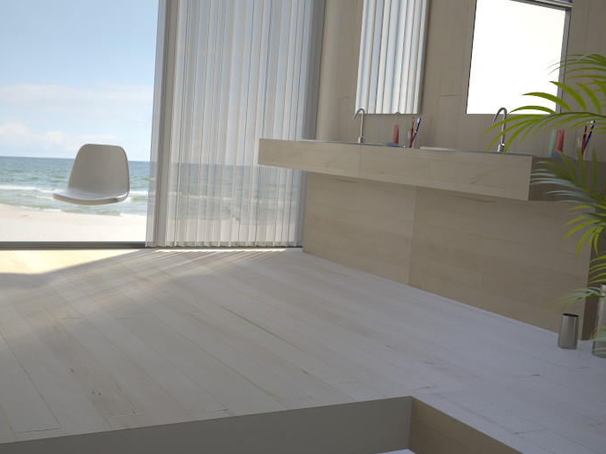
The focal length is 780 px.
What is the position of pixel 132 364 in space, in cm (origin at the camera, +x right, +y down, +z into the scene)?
(-56, 45, 257)

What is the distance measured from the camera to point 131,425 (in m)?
2.04

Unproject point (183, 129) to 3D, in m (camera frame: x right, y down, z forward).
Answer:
(-0.78, -0.64, 5.06)

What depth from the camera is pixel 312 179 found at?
17.7 ft

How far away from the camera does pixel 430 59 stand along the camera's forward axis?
4.52 m

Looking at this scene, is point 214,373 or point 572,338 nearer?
point 214,373

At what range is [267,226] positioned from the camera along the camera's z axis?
545 cm

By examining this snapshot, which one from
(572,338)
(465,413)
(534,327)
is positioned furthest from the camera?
(534,327)

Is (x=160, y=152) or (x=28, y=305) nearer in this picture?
(x=28, y=305)

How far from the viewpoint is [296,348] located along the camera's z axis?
2.93 metres

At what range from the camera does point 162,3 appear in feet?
15.9

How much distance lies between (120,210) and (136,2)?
398 cm

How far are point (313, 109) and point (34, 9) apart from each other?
10425mm

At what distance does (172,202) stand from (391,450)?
2952 mm

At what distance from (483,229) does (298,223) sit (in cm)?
188

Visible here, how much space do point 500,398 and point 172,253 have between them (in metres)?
2.89

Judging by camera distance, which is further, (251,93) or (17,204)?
(17,204)

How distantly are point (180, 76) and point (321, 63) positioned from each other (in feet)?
3.64

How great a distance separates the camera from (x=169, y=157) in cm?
498

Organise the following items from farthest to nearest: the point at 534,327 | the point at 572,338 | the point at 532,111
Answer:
1. the point at 532,111
2. the point at 534,327
3. the point at 572,338

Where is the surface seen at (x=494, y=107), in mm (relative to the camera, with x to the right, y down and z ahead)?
(990, -618, 4078)

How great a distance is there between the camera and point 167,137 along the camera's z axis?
16.3ft

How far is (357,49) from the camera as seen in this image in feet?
16.9
